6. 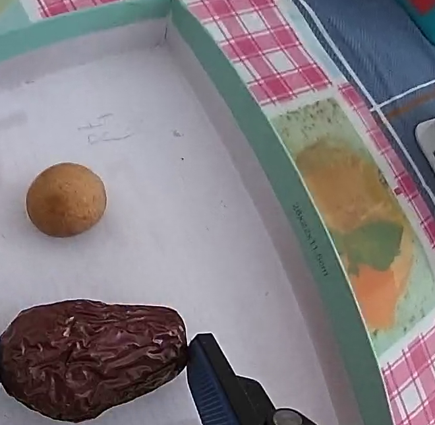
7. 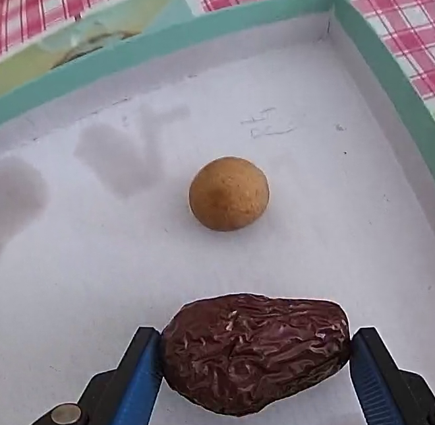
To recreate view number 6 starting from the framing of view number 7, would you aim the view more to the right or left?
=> Right
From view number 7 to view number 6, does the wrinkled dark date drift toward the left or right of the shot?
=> Left
